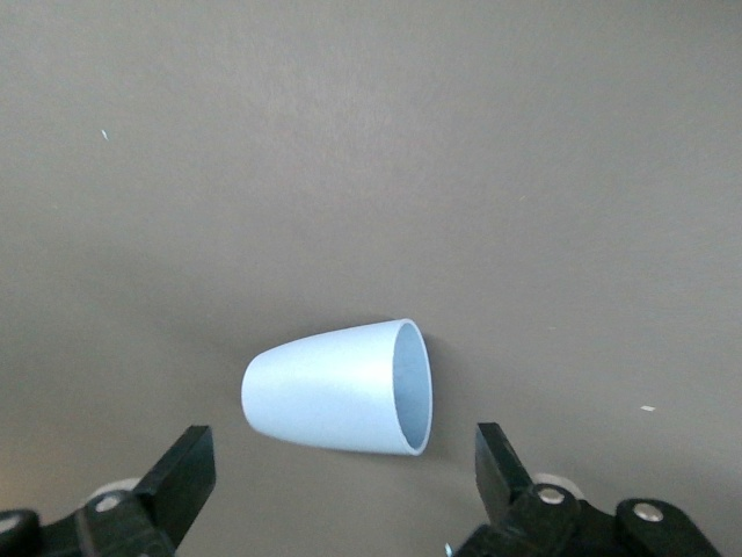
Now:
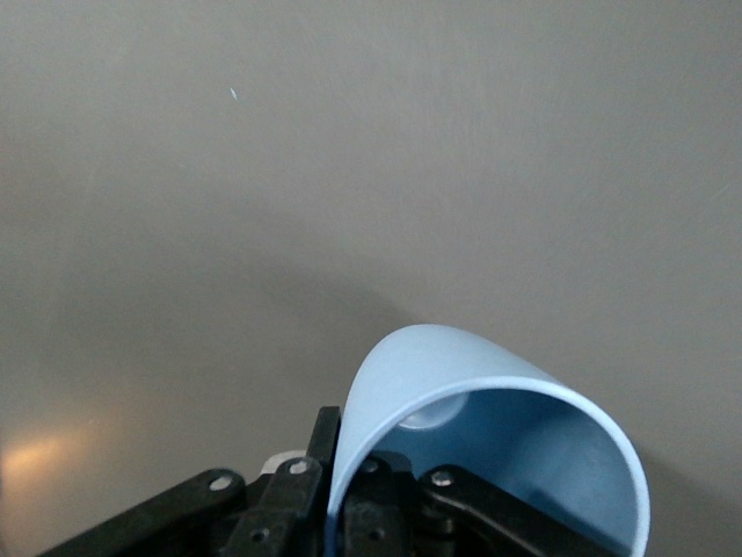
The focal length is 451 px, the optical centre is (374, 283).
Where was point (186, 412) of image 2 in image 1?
[80, 453]
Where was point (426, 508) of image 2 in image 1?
on the gripper
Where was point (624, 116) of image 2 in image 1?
[444, 148]
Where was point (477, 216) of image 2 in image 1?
[339, 236]
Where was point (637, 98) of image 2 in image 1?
[451, 133]
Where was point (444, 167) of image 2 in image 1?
[308, 196]
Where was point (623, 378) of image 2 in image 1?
[467, 359]
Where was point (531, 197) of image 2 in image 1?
[381, 217]
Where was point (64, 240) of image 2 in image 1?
out of view
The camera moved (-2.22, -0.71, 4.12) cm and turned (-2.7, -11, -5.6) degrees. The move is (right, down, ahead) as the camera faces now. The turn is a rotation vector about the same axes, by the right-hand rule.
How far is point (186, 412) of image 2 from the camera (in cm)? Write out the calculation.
Same point in image 1: (80, 453)
Lens distortion: small
With the camera's turn undone = (80, 453) rotated by (2.7, 11, 5.6) degrees = (182, 392)
Parallax in y = 392 − 412 = -20 px
Pixels from centre = 392 − 283 = 109 px
Depth = (focal length × move down − pixels from centre × move ahead) ÷ parallax = (451 × (-0.71) − 109 × 4.12) ÷ (-20) = (-320.21 − 449.08) ÷ (-20) = -769.29 ÷ (-20) = 38.5 cm
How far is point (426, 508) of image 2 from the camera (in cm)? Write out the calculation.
Same point in image 1: it moves with the camera, so can't triangulate
Depth ≈ 10.8 cm
